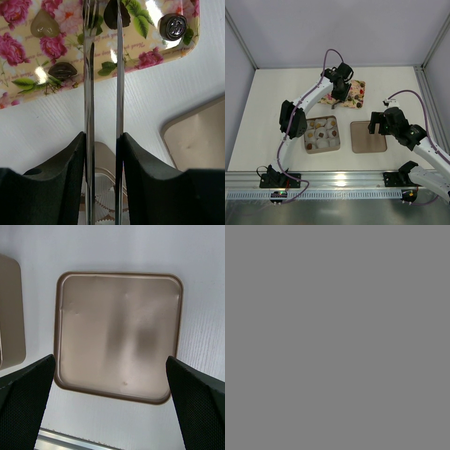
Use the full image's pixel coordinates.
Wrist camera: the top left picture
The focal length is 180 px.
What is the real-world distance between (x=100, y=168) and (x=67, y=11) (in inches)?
7.09

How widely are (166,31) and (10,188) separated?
206mm

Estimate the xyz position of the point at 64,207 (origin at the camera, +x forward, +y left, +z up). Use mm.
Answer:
(65, 17, -34)

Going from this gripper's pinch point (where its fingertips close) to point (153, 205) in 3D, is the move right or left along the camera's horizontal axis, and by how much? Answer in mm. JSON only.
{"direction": "right", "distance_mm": 20}

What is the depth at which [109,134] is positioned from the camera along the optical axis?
26.6 centimetres

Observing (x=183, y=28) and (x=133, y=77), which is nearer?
(x=183, y=28)

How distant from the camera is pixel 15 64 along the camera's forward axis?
208 millimetres

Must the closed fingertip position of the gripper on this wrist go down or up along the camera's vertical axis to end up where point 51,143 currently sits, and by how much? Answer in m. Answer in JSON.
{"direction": "down", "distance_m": 0.025}

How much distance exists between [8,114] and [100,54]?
0.476 ft

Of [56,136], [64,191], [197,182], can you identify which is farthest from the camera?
[56,136]

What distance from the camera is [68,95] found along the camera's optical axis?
0.767 ft

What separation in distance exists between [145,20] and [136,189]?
18.3cm

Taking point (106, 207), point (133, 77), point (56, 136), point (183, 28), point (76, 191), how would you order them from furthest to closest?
point (106, 207) → point (56, 136) → point (133, 77) → point (183, 28) → point (76, 191)

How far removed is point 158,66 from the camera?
0.744 feet

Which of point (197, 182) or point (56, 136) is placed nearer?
point (197, 182)

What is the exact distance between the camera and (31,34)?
0.195 m

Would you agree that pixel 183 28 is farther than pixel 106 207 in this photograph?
No

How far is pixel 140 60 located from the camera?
0.215m

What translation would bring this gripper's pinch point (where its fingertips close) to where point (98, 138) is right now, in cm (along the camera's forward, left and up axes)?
(11.8, 1.3, -1.9)

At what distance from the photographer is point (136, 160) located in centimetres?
8.7

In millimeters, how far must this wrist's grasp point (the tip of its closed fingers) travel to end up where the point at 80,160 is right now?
51

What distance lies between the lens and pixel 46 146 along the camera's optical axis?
266 millimetres

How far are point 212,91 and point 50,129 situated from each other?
0.226 metres

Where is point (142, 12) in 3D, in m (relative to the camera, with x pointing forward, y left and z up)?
(0.197, -0.032, 0.106)

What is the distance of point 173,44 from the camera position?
0.214m

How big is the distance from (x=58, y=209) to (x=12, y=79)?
198 mm

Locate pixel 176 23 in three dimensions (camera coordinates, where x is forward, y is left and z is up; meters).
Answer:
(0.193, -0.066, 0.093)
